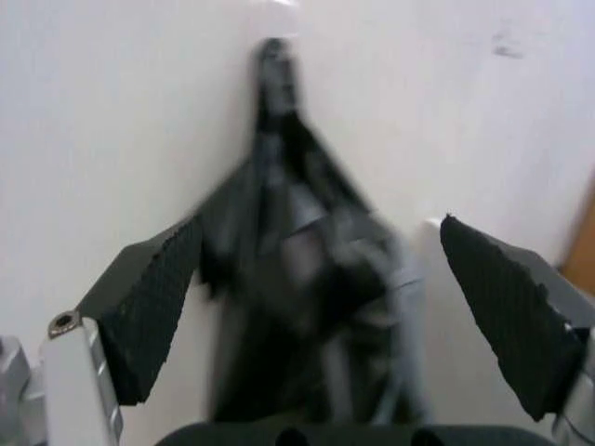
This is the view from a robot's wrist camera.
Query: Between the point at [278, 137] and the point at [520, 21], how far is it? In m, please. Roughly is fine.
Result: 0.63
Query: Let me know the depth of the point at [81, 46]. In m, please. Roughly is fine.
Result: 0.26
Query: How much extra distance from the camera does the point at [453, 137] have compared with the point at [363, 26]? In m, please. Roughly is fine.
Result: 0.21
Query: Any idea how far the point at [363, 26] is from the point at [170, 72]? In m, please. Roughly is fine.
Result: 0.26
Query: Estimate the camera's range to the point at [520, 21]. In m, please. Roughly is fine.
Result: 0.63
Query: Which one is less deep in the scene, the point at [278, 137] or the point at [201, 372]?
Result: point at [278, 137]
